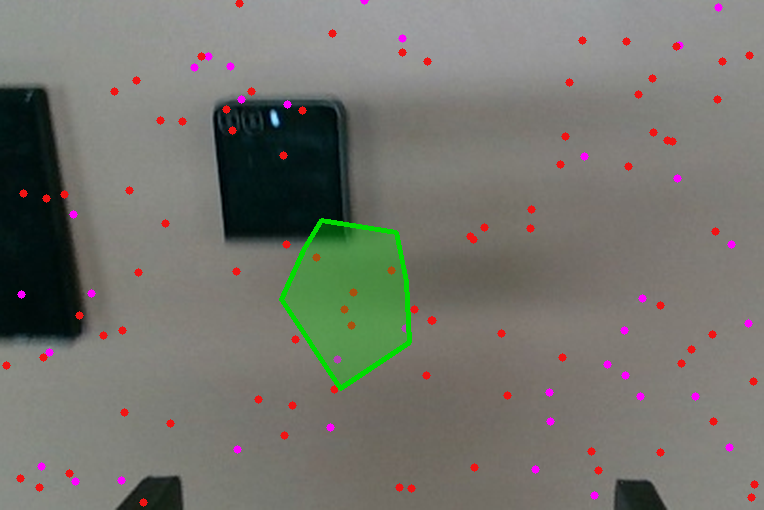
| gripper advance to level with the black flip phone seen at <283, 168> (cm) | 26 |
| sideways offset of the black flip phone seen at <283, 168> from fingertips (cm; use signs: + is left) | 8 |
